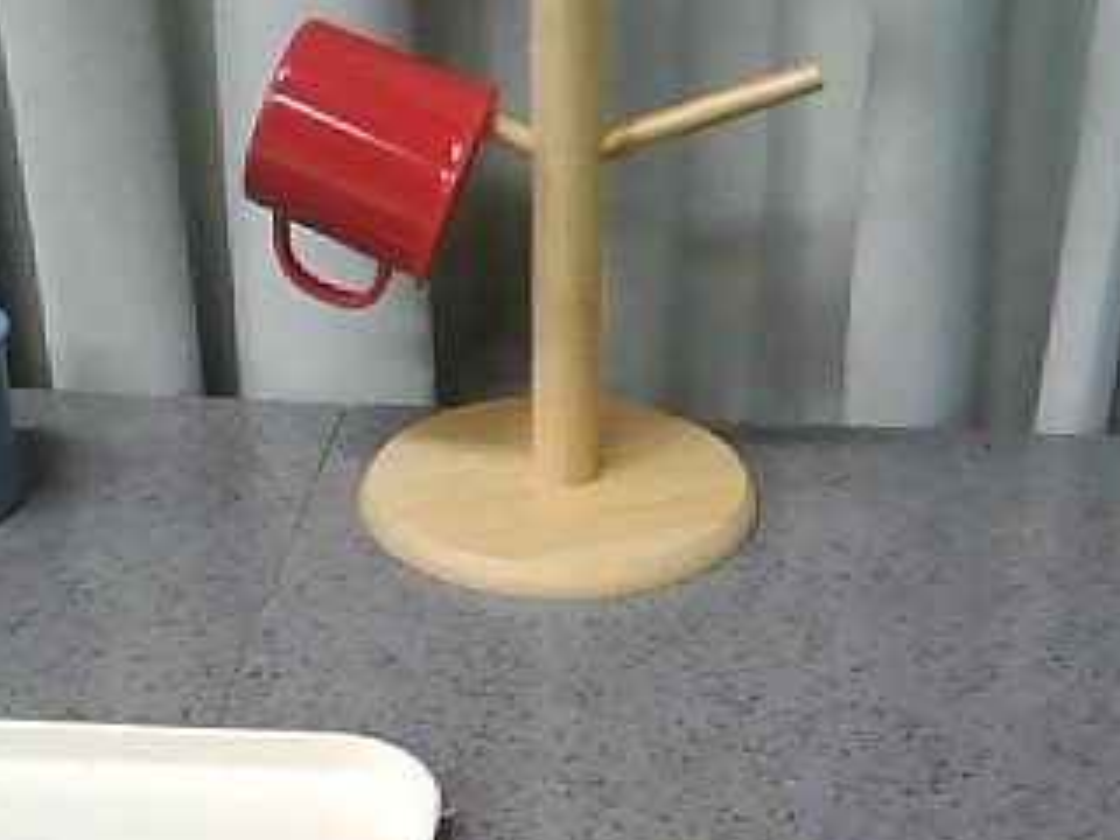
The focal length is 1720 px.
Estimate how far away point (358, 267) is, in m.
0.659
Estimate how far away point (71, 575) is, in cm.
59.8
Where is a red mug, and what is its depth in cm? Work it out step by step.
Pixel: (365, 141)
Edge pixels: (255, 131), (450, 209)
Span in the image = √((450 - 255)² + (209 - 131)²) = 210 px
Real span ≈ 6.8 cm
Depth = focal length · real span / span in the image = 1720 · 6.8 / 210 = 55.7 cm
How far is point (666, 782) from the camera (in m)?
0.515
